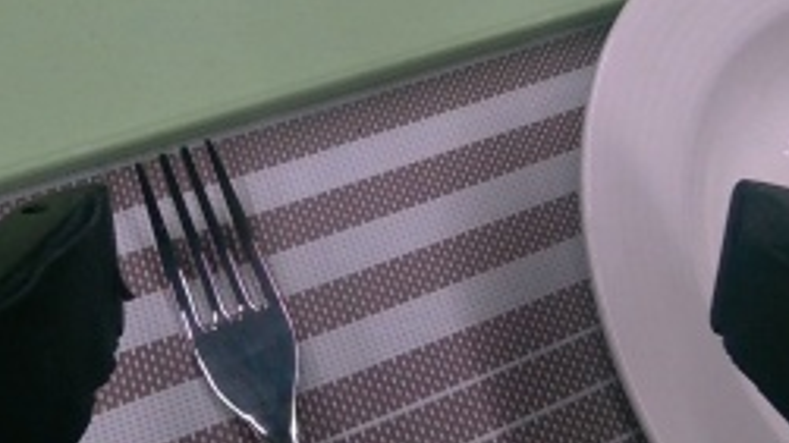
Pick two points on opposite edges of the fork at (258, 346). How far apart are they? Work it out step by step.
True size ≈ 2.2 cm
Opposite edges: (202, 367), (294, 334)
Apparent size = sqrt((294 - 202)^2 + (367 - 334)^2) = 98 px
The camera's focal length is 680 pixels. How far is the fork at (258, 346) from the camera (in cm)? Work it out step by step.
Distance = focal length * true size / apparent size = 680 * 2.2 / 98 = 15.3 cm
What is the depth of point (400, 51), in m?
0.195
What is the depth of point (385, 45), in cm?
19.5
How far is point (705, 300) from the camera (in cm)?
14.9
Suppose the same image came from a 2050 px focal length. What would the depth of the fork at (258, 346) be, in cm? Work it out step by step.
Distance = focal length * true size / apparent size = 2050 * 2.2 / 98 = 46.0 cm
